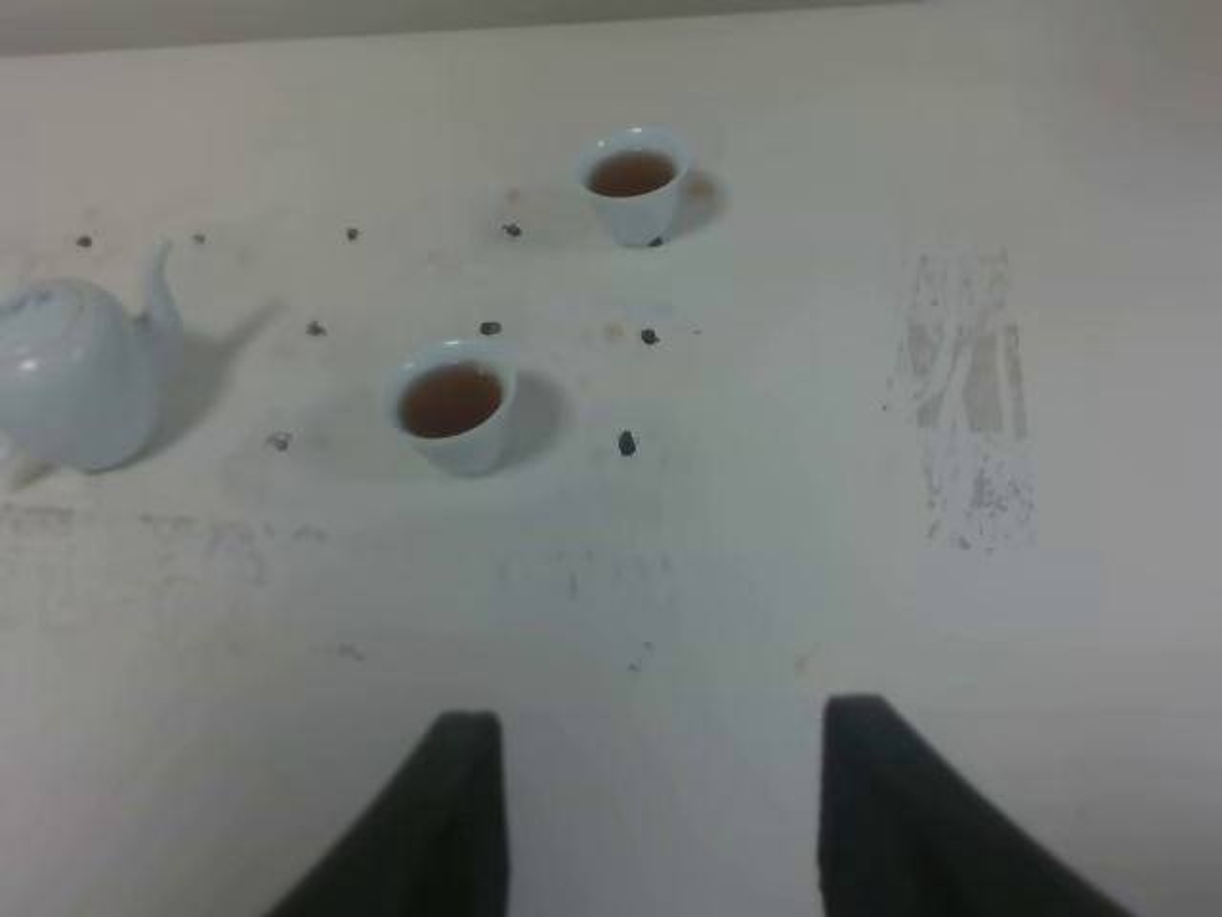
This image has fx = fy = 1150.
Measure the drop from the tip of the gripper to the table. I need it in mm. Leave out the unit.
251

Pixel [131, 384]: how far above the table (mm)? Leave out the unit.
29

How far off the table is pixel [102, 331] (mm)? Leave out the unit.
64

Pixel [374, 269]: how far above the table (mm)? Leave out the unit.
0

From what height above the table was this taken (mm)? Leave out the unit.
361

